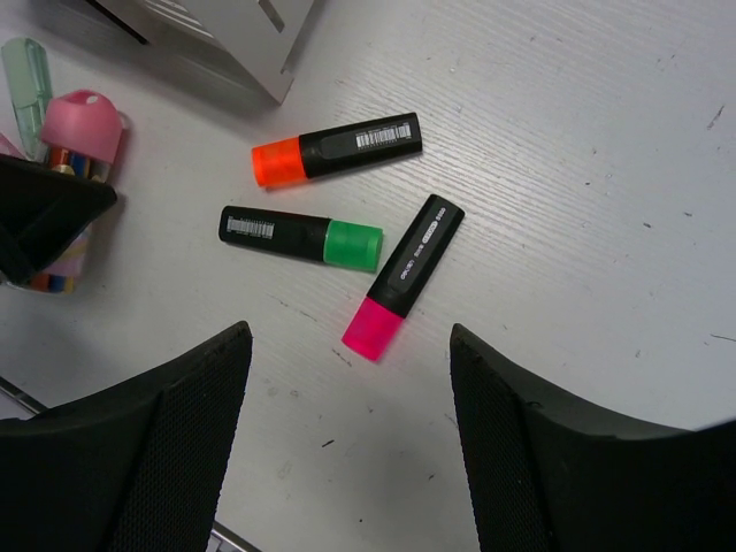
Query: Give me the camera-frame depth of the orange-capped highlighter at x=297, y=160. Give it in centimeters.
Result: 27.4 cm
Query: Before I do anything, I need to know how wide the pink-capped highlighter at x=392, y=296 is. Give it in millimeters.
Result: 26 mm
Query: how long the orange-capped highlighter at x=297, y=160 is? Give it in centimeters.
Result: 10.5 cm
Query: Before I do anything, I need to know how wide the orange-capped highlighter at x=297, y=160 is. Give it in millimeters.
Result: 24 mm
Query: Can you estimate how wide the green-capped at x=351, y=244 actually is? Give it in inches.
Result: 1.3 in
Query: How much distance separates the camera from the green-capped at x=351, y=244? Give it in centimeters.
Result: 26.9 cm
